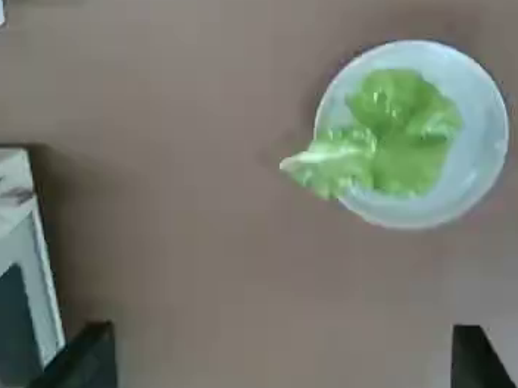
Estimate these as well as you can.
The lateral offset of the lettuce @ 390,137 from the gripper fingertips is 7 cm right.
Projected onto the approach axis, the distance from the fingertips to the lettuce @ 390,137 comes to 40 cm.
